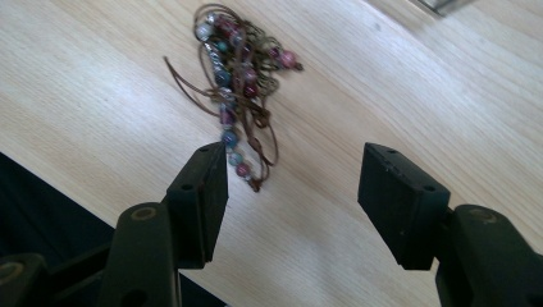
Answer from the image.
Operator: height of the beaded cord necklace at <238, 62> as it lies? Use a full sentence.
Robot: As it sits, the beaded cord necklace at <238, 62> is 19 mm tall.
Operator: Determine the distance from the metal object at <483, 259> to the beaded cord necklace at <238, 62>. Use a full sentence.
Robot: Taking depth into account, the metal object at <483, 259> and the beaded cord necklace at <238, 62> are 117 mm apart.
